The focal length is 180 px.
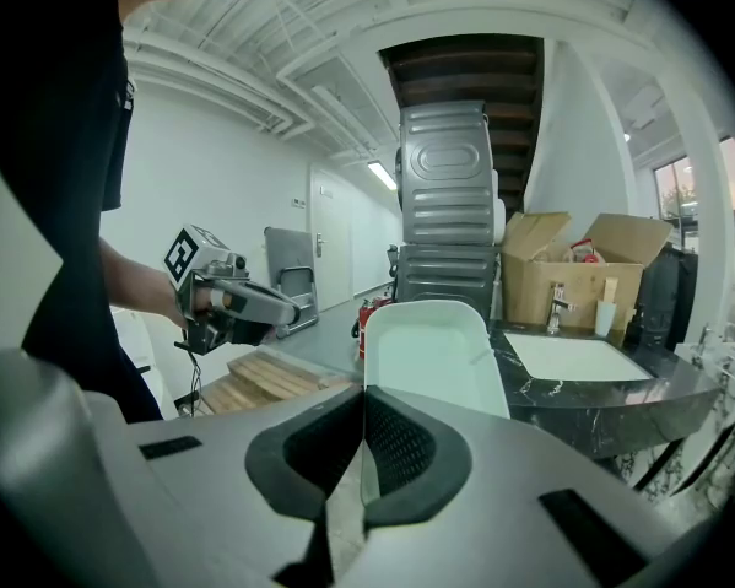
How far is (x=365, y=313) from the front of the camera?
1.38 meters

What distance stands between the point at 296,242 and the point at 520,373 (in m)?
2.07

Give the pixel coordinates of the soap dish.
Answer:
[433, 350]

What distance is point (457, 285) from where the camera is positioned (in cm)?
91.6

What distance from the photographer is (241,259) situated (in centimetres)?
24.5

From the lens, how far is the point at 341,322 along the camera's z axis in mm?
2295

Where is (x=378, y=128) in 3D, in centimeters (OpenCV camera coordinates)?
(13.9, -218.6, 195.8)

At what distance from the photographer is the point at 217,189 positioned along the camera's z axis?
4.049 ft

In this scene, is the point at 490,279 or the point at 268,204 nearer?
the point at 490,279

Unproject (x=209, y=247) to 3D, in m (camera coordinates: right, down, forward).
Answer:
(-0.201, -0.059, 0.190)

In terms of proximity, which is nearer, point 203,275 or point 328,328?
point 203,275

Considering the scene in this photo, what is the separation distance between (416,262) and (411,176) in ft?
1.56

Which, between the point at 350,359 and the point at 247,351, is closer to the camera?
the point at 350,359

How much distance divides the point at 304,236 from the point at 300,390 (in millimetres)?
1605

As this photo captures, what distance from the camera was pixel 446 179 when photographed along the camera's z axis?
2.707ft

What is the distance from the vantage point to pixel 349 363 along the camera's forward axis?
4.545 ft

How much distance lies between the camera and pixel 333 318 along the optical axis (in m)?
2.44

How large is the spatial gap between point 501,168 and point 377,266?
3251 millimetres
